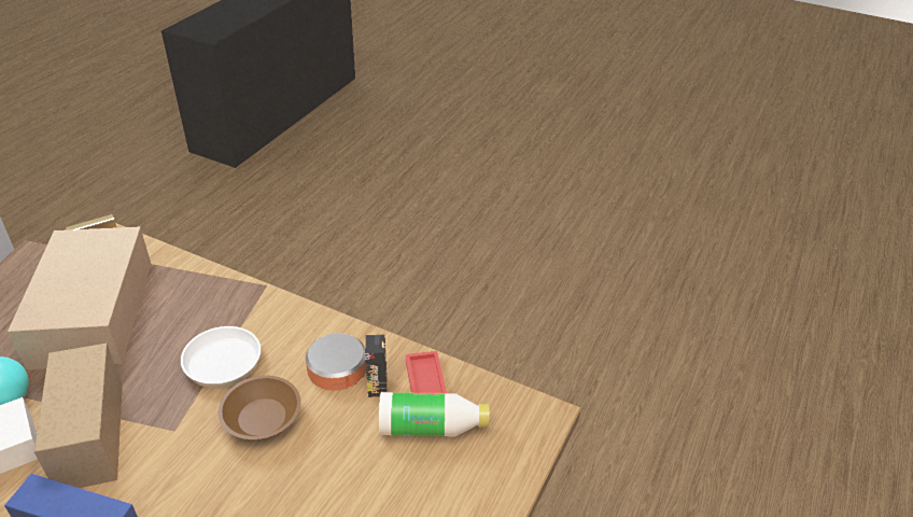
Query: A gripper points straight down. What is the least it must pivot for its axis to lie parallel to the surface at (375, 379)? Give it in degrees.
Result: 0 degrees
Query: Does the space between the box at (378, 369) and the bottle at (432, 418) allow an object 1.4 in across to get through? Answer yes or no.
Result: No
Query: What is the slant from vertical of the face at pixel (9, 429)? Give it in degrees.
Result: 90 degrees
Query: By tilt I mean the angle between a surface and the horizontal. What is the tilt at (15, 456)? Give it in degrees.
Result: 90 degrees
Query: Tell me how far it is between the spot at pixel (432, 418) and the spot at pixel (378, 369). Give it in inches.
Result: 4.1 in
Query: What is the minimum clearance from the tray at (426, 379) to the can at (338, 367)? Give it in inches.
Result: 2.2 in
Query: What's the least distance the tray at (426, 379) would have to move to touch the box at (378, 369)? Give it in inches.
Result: 1.2 in
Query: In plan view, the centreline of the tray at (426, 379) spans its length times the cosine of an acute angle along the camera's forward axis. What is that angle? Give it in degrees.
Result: 12 degrees
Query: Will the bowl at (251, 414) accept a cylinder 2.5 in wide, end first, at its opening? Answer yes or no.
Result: Yes
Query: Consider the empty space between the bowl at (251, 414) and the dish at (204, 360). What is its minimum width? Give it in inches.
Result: 0.7 in
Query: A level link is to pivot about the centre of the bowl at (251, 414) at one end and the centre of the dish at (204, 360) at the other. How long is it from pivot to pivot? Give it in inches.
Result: 4.9 in
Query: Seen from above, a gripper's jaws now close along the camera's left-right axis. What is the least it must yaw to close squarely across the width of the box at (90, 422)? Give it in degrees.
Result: 17 degrees
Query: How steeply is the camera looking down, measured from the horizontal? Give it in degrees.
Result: 40 degrees
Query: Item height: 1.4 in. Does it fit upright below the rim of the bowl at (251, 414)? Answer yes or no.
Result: No
